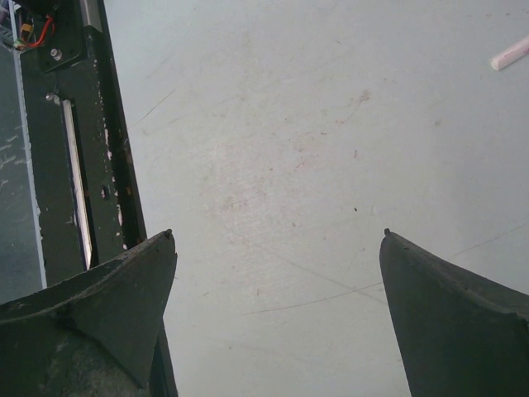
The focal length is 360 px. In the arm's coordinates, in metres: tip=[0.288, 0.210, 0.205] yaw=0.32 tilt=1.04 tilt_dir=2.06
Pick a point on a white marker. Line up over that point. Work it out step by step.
White marker: pixel (521, 45)
Spot straight below the gripper: (336, 240)
Offset right in the image: about 0.164 m
Offset up in the image: about 0.166 m
Image right, in the arm's axes = (cos(yaw), sin(yaw)) = (cos(0.32), sin(0.32)) = (0.949, 0.315)
Image up, in the arm's axes = (-sin(yaw), cos(yaw)) = (-0.315, 0.949)
Move = offset right * image right + offset up * image up = 0.164 * (0.949, 0.315) + 0.166 * (-0.315, 0.949) = (0.103, 0.209) m
Target = tip + move = (0.288, 0.210) + (0.103, 0.209) = (0.391, 0.419) m
Distance to move = sqrt(0.103^2 + 0.209^2) = 0.233 m
Lined up to begin with (within 0.02 m)? 0.233 >= 0.02, so no
